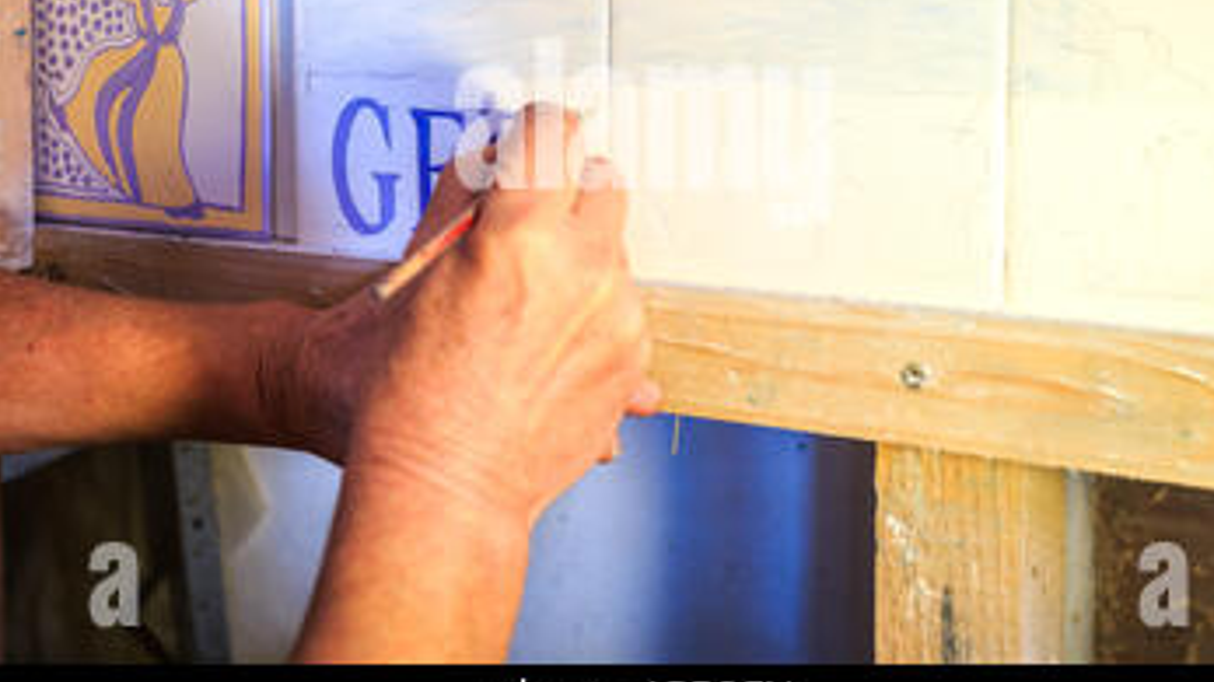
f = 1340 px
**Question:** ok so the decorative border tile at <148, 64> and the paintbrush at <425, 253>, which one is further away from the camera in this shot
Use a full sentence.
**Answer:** Of the decorative border tile at <148, 64> and the paintbrush at <425, 253>, the one farther from the camera is the decorative border tile.

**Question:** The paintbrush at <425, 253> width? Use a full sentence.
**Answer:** A grasp on the paintbrush at <425, 253> requires a jaw opening of about 0.3 in.

